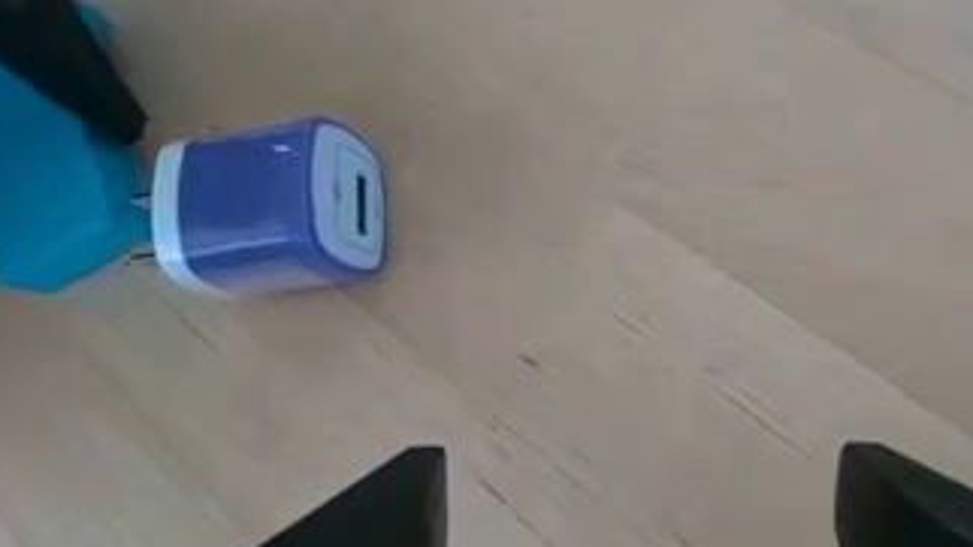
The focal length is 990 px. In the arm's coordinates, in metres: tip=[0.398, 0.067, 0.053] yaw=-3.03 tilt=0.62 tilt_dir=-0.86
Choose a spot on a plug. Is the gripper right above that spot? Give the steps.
Plug: pixel (273, 210)
Where the gripper would land: (767, 483)
Error right in the picture ≈ -0.082 m
Error up in the picture ≈ 0.048 m
Picture right, in the arm's axes = (cos(yaw), sin(yaw)) = (cos(-3.03), sin(-3.03)) = (-0.994, -0.111)
Picture up, in the arm's axes = (-sin(yaw), cos(yaw)) = (0.111, -0.994)
Move = error right * picture right + error up * picture up = -0.082 * (-0.994, -0.111) + 0.048 * (0.111, -0.994) = (0.087, -0.039) m
Goal = tip + move = (0.398, 0.067) + (0.087, -0.039) = (0.485, 0.028) m
Distance to move = sqrt(0.087^2 + (-0.039)^2) = 0.095 m
Lined up (within 0.02 m)? 0.095 >= 0.02, so no
